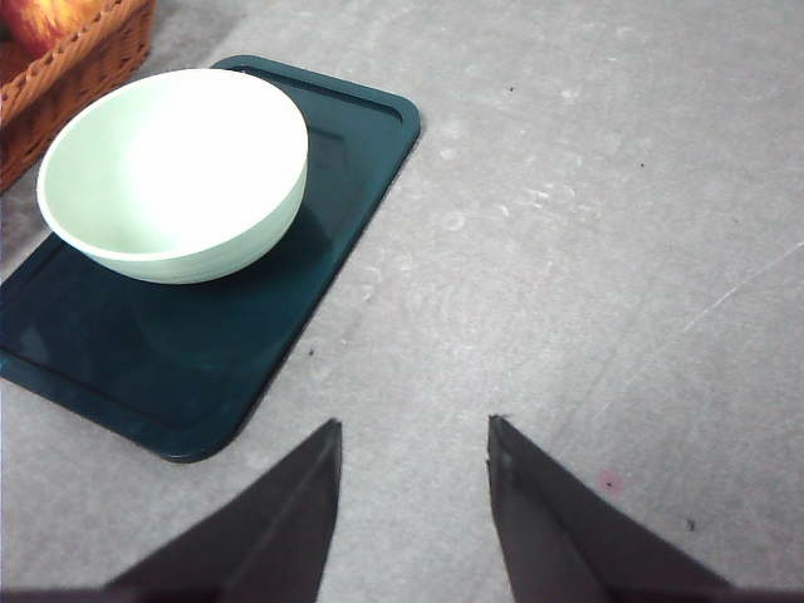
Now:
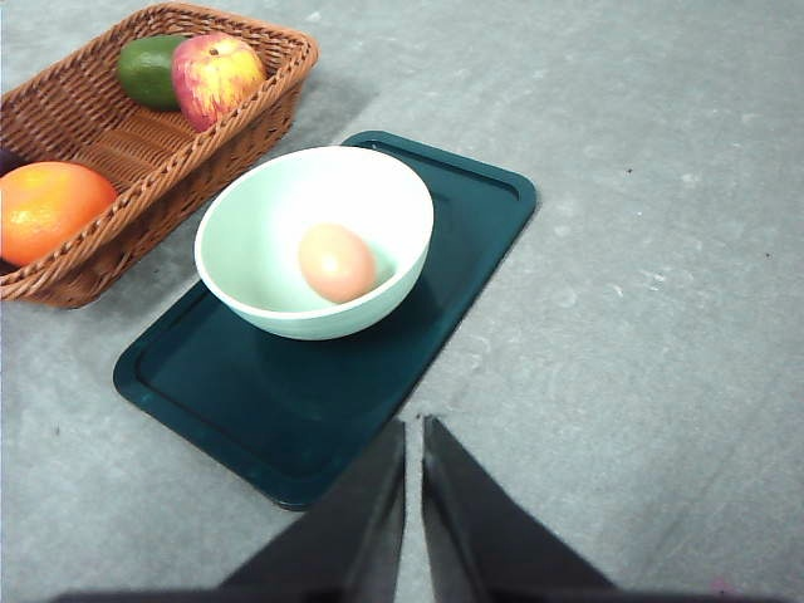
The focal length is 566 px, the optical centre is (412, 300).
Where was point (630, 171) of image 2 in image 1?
[511, 89]
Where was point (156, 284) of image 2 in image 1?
[5, 239]
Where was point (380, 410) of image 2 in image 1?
[270, 350]
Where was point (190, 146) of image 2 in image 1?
[22, 77]
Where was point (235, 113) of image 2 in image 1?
[75, 37]
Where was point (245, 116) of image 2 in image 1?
[87, 40]
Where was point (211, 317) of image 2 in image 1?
[72, 269]
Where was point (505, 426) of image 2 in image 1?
[400, 353]
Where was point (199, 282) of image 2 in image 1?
[52, 231]
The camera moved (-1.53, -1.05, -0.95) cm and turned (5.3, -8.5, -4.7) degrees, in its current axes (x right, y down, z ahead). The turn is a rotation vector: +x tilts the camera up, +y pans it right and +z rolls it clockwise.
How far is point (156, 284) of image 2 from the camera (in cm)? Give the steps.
In image 1: (5, 239)
Lens distortion: small
Without the rotation = (5, 239) rotated by (-5.3, 8.5, 4.7) degrees = (127, 268)
Parallax in x = 127 - 156 = -29 px
Pixels from centre = 127 - 412 = -285 px
Depth = (focal length * move right - pixels from centre * move ahead) / parallax = (566 * (-1.53) - (-285) * (-0.95)) / (-29) = (-865.98 - 270.75) / (-29) = -1136.73 / (-29) = 39.2 cm
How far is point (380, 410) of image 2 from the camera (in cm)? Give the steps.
In image 1: (270, 350)
Lens distortion: small
Without the rotation = (270, 350) rotated by (-5.3, 8.5, 4.7) degrees = (350, 393)
Parallax in x = 350 - 380 = -30 px
Pixels from centre = 350 - 412 = -62 px
Depth = (focal length * move right - pixels from centre * move ahead) / parallax = (566 * (-1.53) - (-62) * (-0.95)) / (-30) = (-865.98 - 58.9) / (-30) = -924.88 / (-30) = 30.8 cm
